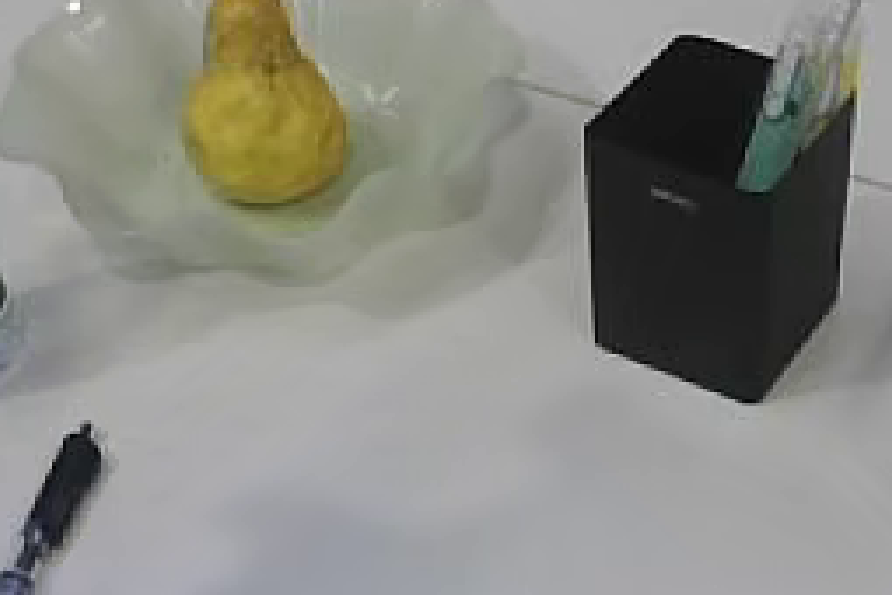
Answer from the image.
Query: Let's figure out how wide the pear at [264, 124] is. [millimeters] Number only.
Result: 56
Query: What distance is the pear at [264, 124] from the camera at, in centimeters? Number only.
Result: 70.5
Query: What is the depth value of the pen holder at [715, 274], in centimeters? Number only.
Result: 61.1
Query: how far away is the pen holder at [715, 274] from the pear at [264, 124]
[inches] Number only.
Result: 8.4
